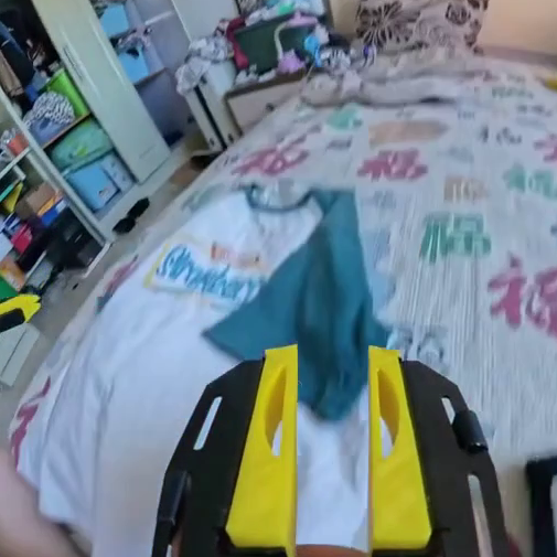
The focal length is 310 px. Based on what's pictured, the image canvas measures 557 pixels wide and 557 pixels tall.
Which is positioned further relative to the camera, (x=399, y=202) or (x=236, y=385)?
(x=399, y=202)

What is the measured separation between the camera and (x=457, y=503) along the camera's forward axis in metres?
0.048

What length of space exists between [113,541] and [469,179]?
0.636m

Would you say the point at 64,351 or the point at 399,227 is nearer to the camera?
the point at 399,227

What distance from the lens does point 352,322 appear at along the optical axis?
0.277 metres

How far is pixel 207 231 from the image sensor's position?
1.662 feet

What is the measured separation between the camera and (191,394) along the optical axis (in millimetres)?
308

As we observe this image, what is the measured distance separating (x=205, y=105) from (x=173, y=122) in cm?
96.9

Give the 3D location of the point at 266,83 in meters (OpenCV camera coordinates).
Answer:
(-0.092, -0.961, 1.425)

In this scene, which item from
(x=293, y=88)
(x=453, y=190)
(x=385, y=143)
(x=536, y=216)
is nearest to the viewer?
(x=536, y=216)

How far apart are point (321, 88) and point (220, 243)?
31.35 inches

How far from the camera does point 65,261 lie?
179.1 cm

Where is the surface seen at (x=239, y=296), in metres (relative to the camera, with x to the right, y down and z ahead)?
(-0.047, 0.020, 0.379)

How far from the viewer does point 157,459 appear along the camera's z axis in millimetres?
269

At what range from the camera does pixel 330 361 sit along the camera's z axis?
0.868ft

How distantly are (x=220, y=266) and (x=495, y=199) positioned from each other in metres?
0.383

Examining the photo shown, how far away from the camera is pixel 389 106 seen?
736 mm

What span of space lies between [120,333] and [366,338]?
1.172 ft

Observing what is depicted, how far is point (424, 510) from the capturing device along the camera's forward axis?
1.90 inches

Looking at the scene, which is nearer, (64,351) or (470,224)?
(470,224)

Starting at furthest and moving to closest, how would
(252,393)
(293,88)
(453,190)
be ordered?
(293,88) > (453,190) > (252,393)

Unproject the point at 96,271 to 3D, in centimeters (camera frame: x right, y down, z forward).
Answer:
(-107.2, -8.8, 172.4)

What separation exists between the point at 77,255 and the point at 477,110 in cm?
196.6
